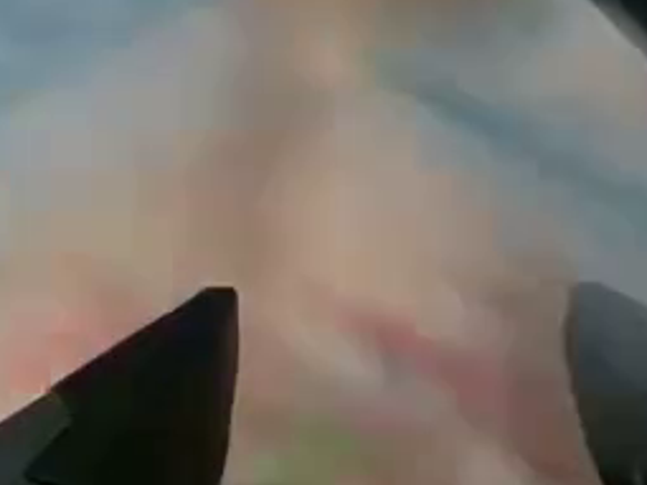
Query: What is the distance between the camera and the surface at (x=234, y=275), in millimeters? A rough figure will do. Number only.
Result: 286
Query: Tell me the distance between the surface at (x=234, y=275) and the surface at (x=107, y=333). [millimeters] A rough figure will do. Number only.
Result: 49
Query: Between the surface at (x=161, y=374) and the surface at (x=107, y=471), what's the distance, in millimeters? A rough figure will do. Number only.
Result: 17
